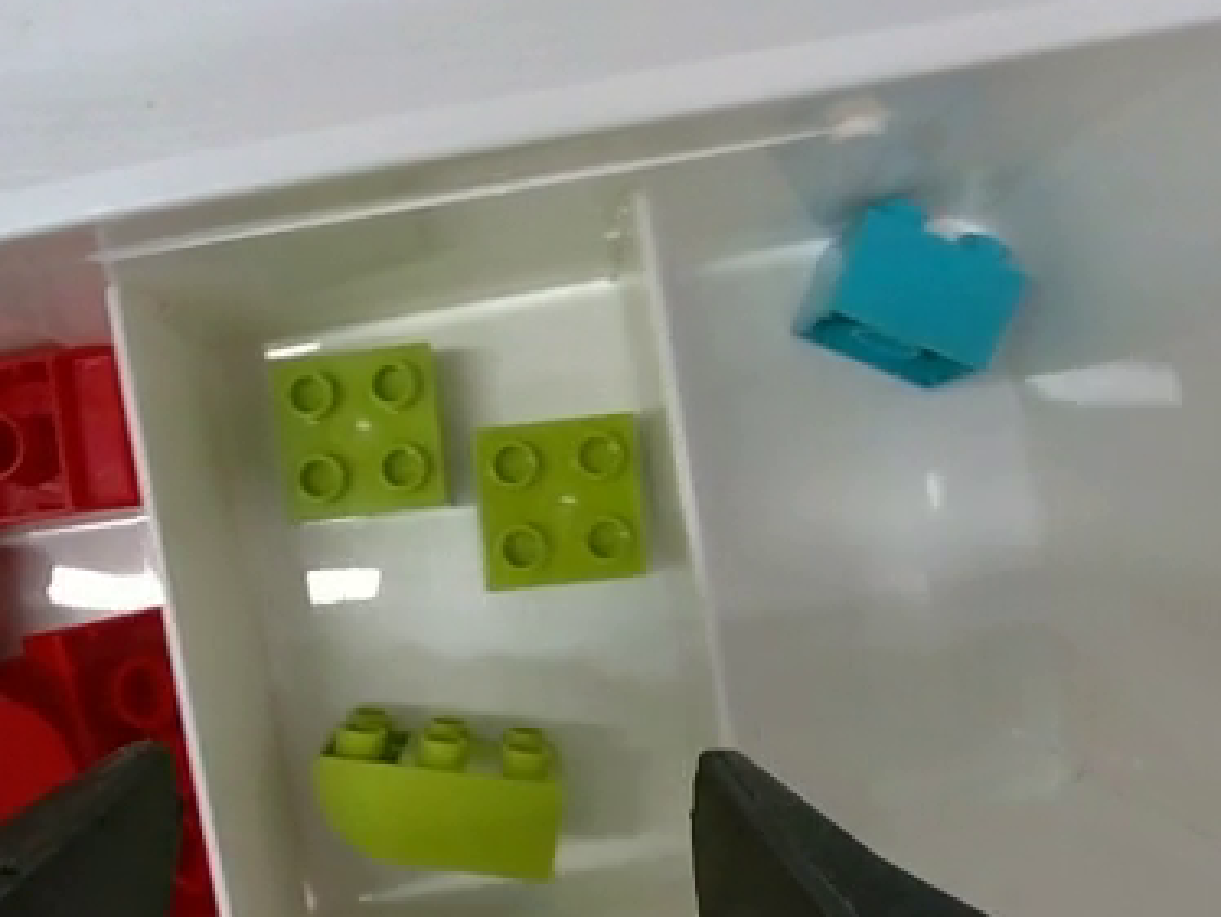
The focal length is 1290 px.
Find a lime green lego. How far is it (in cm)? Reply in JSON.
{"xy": [445, 801], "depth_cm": 24.0}
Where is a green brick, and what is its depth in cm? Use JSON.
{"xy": [563, 517], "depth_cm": 24.4}
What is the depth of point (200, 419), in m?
0.24
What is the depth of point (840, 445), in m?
0.26
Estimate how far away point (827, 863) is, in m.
0.10
